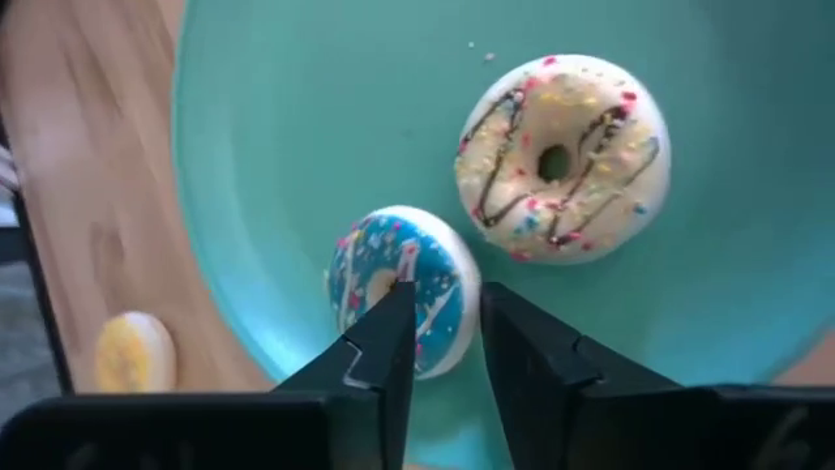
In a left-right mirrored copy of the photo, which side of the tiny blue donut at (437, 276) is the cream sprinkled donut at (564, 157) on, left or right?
Left.
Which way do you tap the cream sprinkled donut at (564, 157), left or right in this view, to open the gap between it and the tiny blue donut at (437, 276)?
Right.
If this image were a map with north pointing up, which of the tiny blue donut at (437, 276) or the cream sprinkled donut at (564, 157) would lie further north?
The cream sprinkled donut.
